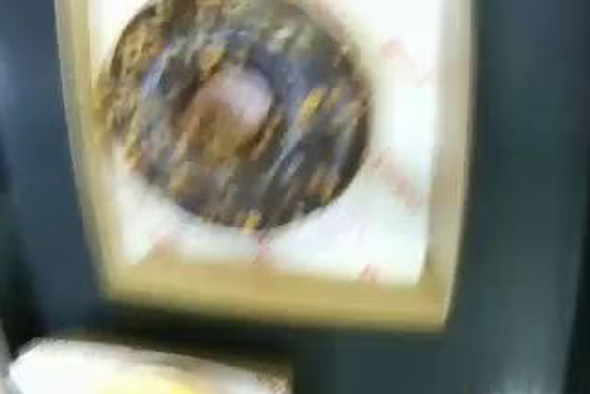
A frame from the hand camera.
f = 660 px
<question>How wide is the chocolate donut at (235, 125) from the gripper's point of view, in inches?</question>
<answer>Maybe 3.6 in.</answer>
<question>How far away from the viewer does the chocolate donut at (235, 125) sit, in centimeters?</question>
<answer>Its depth is about 21.7 cm.</answer>
